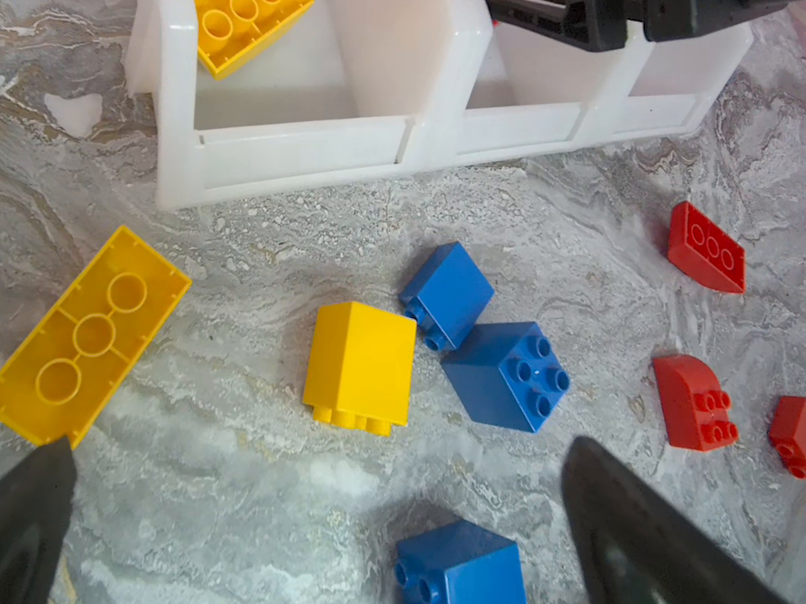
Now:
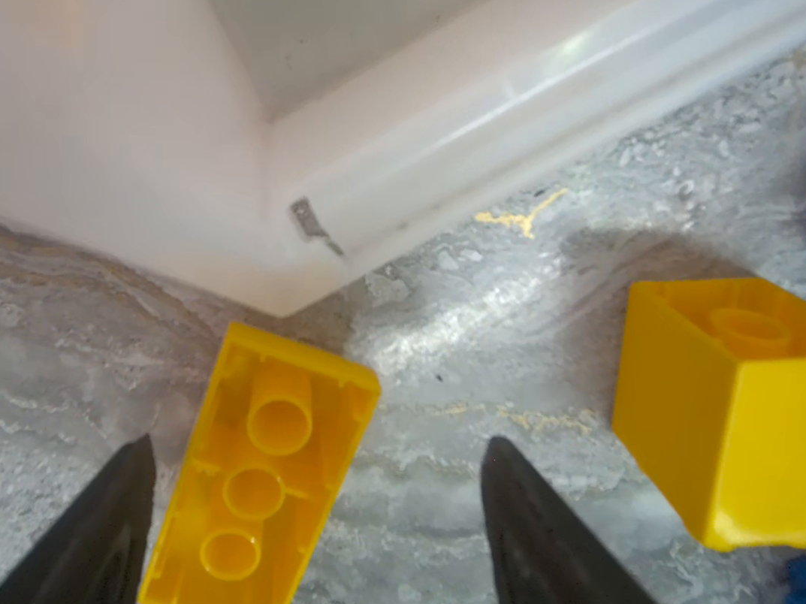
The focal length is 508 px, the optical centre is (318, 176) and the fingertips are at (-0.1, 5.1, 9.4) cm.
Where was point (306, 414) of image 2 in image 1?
[144, 288]
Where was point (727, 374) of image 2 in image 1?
[348, 308]
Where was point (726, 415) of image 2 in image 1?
[347, 330]
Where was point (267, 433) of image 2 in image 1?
[116, 296]
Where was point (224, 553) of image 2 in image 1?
[53, 381]
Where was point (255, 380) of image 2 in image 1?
[122, 260]
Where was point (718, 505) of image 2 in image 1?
[341, 387]
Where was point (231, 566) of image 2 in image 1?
[53, 394]
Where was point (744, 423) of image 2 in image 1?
[353, 335]
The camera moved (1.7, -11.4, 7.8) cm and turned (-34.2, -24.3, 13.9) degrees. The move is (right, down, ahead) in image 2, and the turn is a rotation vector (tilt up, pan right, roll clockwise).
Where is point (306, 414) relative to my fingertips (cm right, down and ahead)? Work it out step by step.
Same point in image 1: (144, 288)
Lens distortion: small
Without the rotation = (144, 288) rotated by (34.2, 24.3, -13.9) degrees = (361, -14)
Disparity in y = -14 - 414 = -428 px
Pixels from centre = -14 - 176 = -190 px
Depth = (focal length * move down - pixels from centre * move ahead) / disparity = (508 * (-11.4) - (-190) * 7.8) / (-428) = (-5791.2 - (-1482)) / (-428) = -4309.2 / (-428) = 10.1 cm
Right of the camera ≈ -0.3 cm
Down from the camera ≈ 4.4 cm
From the fingertips = (right, down, depth) - fingertips = (-0.3, 4.4, 10.1) - (-0.1, 5.1, 9.4) = (-0.2, -0.7, 0.7) cm
Between the fingers? maybe
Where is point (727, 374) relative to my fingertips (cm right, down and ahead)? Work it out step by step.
Same point in image 1: (348, 308)
Lens distortion: small
Without the rotation = (348, 308) rotated by (34.2, 24.3, -13.9) degrees = (591, -56)
Disparity in y = -56 - 374 = -430 px
Pixels from centre = -56 - 176 = -232 px
Depth = (focal length * move down - pixels from centre * move ahead) / disparity = (508 * (-11.4) - (-232) * 7.8) / (-430) = (-5791.2 - (-1809.6)) / (-430) = -3981.6 / (-430) = 9.3 cm
Right of the camera ≈ 7.5 cm
Down from the camera ≈ 3.4 cm
From the fingertips = (right, down, depth) - fingertips = (7.5, 3.4, 9.3) - (-0.1, 5.1, 9.4) = (7.6, -1.7, -0.1) cm
Between the fingers? no
